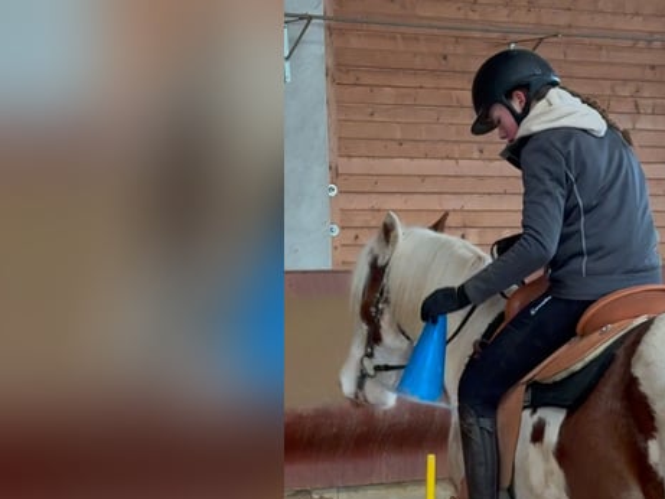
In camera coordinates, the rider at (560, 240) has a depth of 4.82 metres.
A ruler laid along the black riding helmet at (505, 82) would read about 0.26 metres.
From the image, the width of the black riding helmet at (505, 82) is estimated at 0.18 metres.
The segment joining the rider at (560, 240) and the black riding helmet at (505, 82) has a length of 0.44 metres.
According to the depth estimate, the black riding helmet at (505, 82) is 4.85 metres from the camera.
